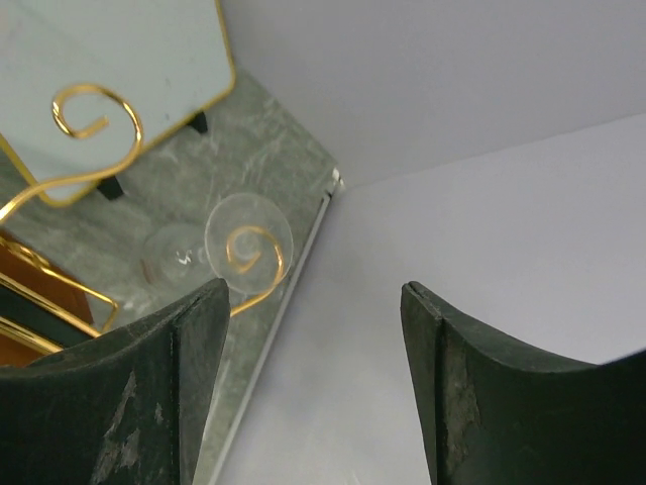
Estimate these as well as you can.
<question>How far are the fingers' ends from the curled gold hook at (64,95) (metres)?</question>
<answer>0.361 m</answer>
